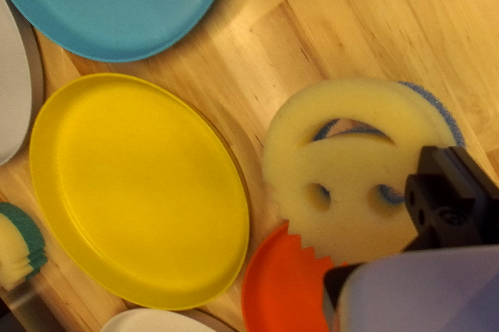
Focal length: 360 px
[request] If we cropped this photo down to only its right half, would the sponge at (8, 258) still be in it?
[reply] no
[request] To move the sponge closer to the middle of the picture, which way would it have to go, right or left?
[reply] right
